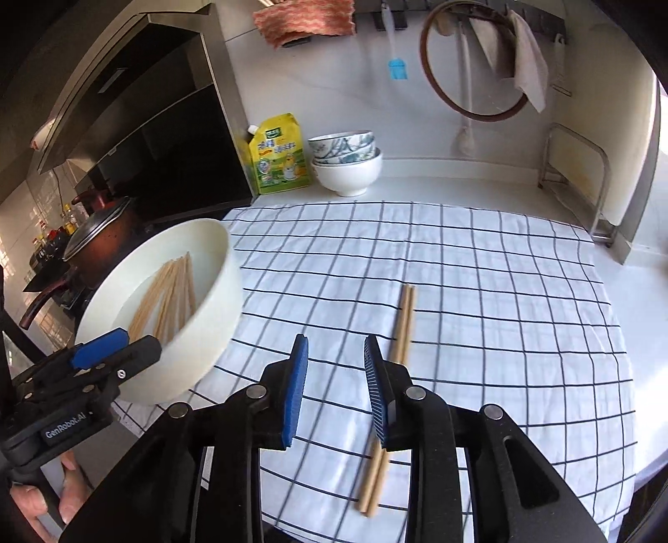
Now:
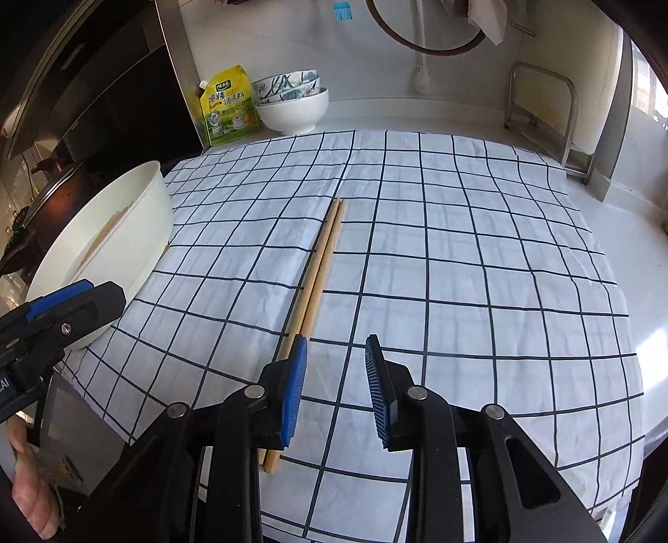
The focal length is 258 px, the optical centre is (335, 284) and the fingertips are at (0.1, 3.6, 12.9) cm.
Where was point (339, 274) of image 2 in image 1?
[417, 362]
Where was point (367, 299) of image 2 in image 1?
[439, 385]
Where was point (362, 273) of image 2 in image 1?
[435, 362]
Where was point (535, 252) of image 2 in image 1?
[564, 334]
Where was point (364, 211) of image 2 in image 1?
[432, 300]
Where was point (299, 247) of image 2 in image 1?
[380, 334]
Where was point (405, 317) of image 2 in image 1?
[468, 399]
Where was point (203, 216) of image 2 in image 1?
[273, 285]
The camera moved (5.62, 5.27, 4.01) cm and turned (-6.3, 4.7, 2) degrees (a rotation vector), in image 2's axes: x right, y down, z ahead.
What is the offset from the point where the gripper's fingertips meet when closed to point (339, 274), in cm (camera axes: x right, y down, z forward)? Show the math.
In image 1: (417, 362)
Lens distortion: too large to triangulate
Depth ≈ 19.3 cm
Right of the camera = (x - centre x) * depth / focal length = (339 - 335) * 19.3 / 258 = 0.3 cm
Down from the camera = (y - centre y) * depth / focal length = (274 - 284) * 19.3 / 258 = -0.7 cm
Offset = (right, down, depth) - fingertips = (0.3, -0.7, 19.3) - (0.1, 3.6, 12.9) = (0.2, -4.3, 6.4) cm
Is that point where the fingertips would close? no
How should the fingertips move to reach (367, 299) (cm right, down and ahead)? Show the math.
In image 1: (439, 385)
Lens distortion: too large to triangulate
Depth ≈ 17.6 cm
Right of the camera = (x - centre x) * depth / focal length = (367 - 335) * 17.6 / 258 = 2.2 cm
Down from the camera = (y - centre y) * depth / focal length = (299 - 284) * 17.6 / 258 = 1.0 cm
Offset = (right, down, depth) - fingertips = (2.2, 1.0, 17.6) - (0.1, 3.6, 12.9) = (2.1, -2.6, 4.7) cm
Is that point where the fingertips would close? no
